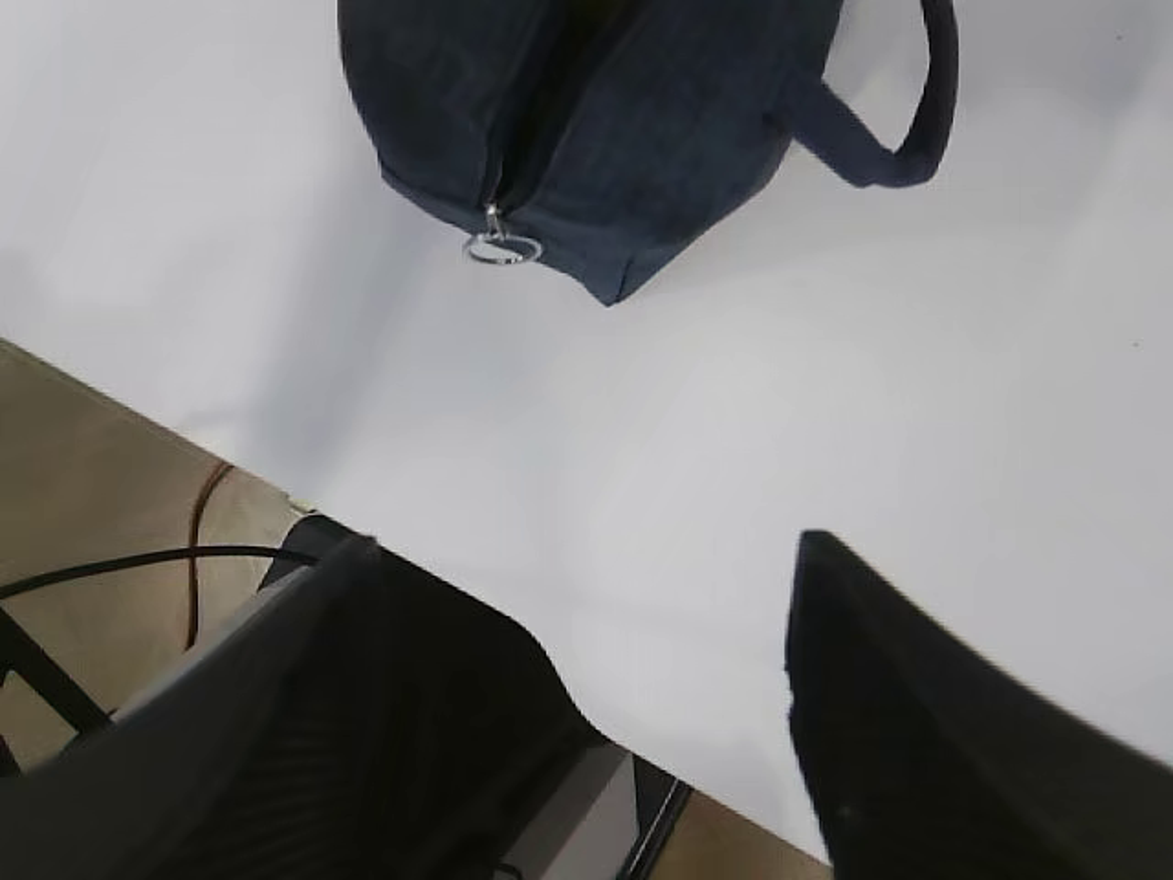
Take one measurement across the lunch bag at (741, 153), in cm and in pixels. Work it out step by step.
Physical size ~ 19.6 cm
Edges: (376, 153), (942, 153)
Size in pixels = 942 - 376 = 566 px
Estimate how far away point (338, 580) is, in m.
0.104
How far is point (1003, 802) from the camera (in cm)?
6.5
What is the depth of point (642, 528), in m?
0.414
